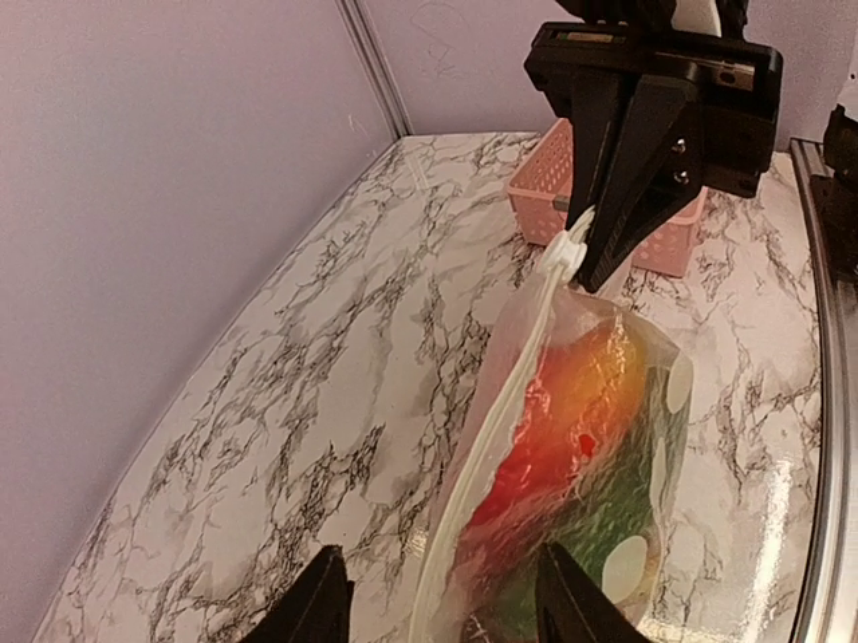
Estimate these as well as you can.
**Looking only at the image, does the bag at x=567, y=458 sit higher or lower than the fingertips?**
higher

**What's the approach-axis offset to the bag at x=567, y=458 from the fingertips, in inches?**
2.0

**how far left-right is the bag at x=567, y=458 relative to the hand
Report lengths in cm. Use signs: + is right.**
4.3

